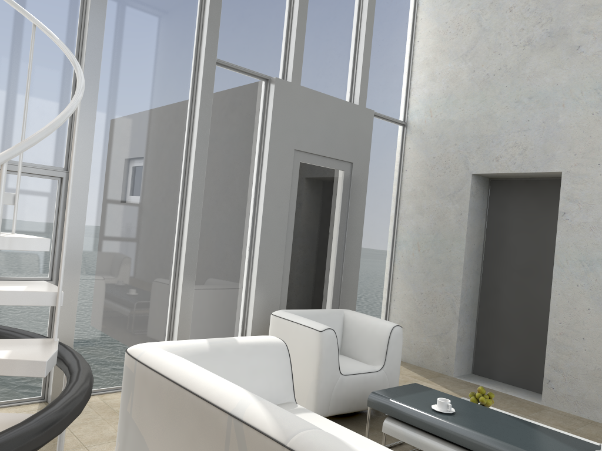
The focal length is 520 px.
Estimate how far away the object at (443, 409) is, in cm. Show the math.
Edge pixels: (431, 408), (454, 409)
True span ≈ 13.1 cm
Apparent span = √((454 - 431)² + (409 - 408)²) = 23 px
Distance = focal length × true span / apparent span = 520 × 13.1 / 23 = 296.2 cm
